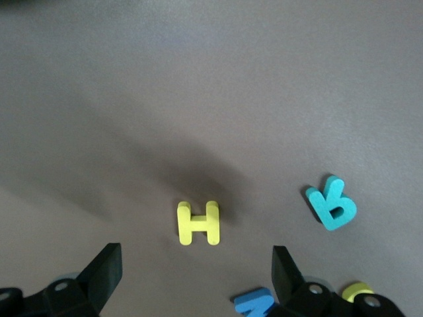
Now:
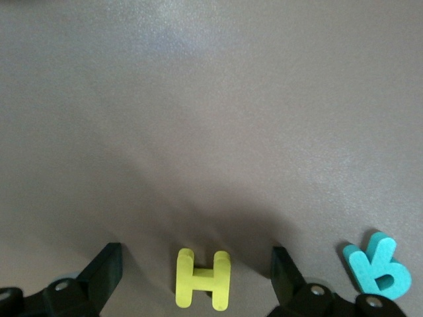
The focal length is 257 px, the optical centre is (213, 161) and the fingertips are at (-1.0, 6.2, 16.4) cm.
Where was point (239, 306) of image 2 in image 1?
[229, 240]
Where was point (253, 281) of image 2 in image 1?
[238, 221]
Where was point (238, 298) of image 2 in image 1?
[228, 234]
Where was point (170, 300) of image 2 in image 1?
[175, 239]
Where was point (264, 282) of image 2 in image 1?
[247, 220]
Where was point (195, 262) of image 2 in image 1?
[192, 210]
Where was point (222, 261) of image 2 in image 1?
[212, 208]
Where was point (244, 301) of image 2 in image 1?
[232, 236]
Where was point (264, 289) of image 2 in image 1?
[248, 227]
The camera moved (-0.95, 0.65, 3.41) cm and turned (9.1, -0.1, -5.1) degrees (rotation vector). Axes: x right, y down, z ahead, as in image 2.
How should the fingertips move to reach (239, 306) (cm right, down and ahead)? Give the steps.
Same point in image 1: (229, 240)
Lens distortion: small
With the camera's turn undone = (229, 240) rotated by (-9.1, 0.1, 5.1) degrees = (221, 289)
Parallax in x = 221 − 239 = -18 px
Pixels from centre = 221 − 213 = 8 px
Depth = (focal length × move right − pixels from centre × move ahead) ÷ parallax = (257 × (-0.95) − 8 × 3.41) ÷ (-18) = (-244.15 − 27.28) ÷ (-18) = -271.43 ÷ (-18) = 15.1 cm
Right of the camera = (x − centre x) × depth ÷ focal length = (239 − 213) × 15.1 ÷ 257 = 1.5 cm
Down from the camera = (y − centre y) × depth ÷ focal length = (306 − 161) × 15.1 ÷ 257 = 8.5 cm
From the fingertips = (right, down, depth) − fingertips = (1.5, 8.5, 15.1) − (-1.0, 6.2, 16.4) = (2.5, 2.3, -1.3) cm
Would the fingertips close on that exact spot? no
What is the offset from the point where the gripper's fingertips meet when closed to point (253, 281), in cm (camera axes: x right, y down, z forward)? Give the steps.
Same point in image 1: (238, 221)
Lens distortion: small
With the camera's turn undone = (238, 221) rotated by (-9.1, 0.1, 5.1) degrees = (232, 268)
Parallax in x = 232 − 253 = -21 px
Pixels from centre = 232 − 213 = 19 px
Depth = (focal length × move right − pixels from centre × move ahead) ÷ parallax = (257 × (-0.95) − 19 × 3.41) ÷ (-21) = (-244.15 − 64.79) ÷ (-21) = -308.94 ÷ (-21) = 14.7 cm
Right of the camera = (x − centre x) × depth ÷ focal length = (253 − 213) × 14.7 ÷ 257 = 2.3 cm
Down from the camera = (y − centre y) × depth ÷ focal length = (281 − 161) × 14.7 ÷ 257 = 6.9 cm
From the fingertips = (right, down, depth) − fingertips = (2.3, 6.9, 14.7) − (-1.0, 6.2, 16.4) = (3.3, 0.7, -1.7) cm
Would the fingertips close on that exact spot? maybe
